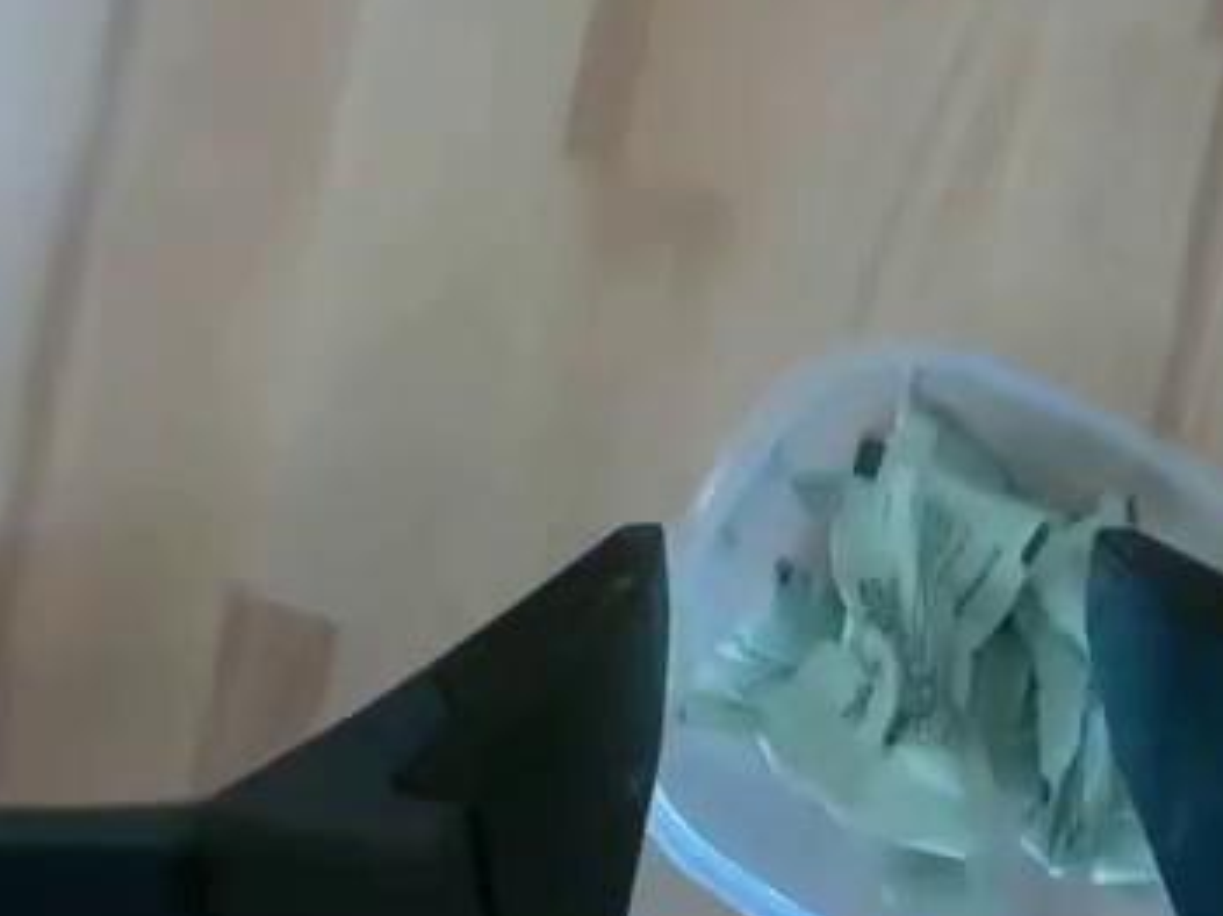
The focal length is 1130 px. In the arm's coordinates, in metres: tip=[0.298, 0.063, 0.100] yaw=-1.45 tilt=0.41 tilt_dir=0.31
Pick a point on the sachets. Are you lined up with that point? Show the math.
Sachets: pixel (942, 684)
Going straight down, the gripper lands at: (883, 536)
Error right in the image ≈ 0.008 m
Error up in the image ≈ -0.020 m
Image right, in the arm's axes = (cos(yaw), sin(yaw)) = (cos(-1.45), sin(-1.45)) = (0.121, -0.993)
Image up, in the arm's axes = (-sin(yaw), cos(yaw)) = (0.993, 0.121)
Move = error right × image right + error up × image up = 0.008 × (0.121, -0.993) + (-0.020) × (0.993, 0.121) = (-0.019, -0.010) m
Goal = tip + move = (0.298, 0.063) + (-0.019, -0.010) = (0.279, 0.053) m
Length of the move = √((-0.019)² + (-0.010)²) = 0.021 m
Lined up (within 0.02 m)? 0.021 ≥ 0.02, so no
